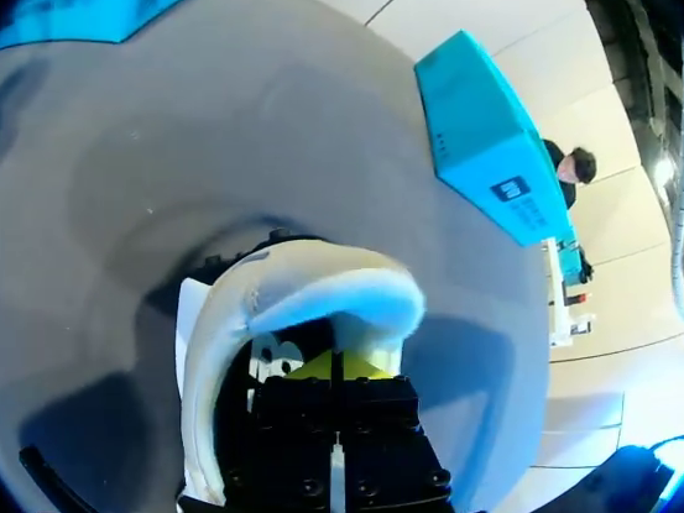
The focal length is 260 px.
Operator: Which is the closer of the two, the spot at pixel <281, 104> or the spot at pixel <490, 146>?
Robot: spot at pixel <281, 104>
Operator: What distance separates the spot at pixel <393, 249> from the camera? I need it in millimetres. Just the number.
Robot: 241
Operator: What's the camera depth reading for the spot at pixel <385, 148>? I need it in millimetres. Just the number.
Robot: 271
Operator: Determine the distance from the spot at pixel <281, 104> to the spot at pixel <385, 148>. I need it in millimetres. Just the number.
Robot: 125
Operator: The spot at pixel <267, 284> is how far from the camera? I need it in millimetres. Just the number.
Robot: 63
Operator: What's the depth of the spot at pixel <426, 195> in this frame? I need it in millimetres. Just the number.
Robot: 296
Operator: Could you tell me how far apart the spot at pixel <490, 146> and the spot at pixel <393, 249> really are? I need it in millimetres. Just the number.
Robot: 178
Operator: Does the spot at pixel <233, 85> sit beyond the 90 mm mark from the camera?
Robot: Yes.
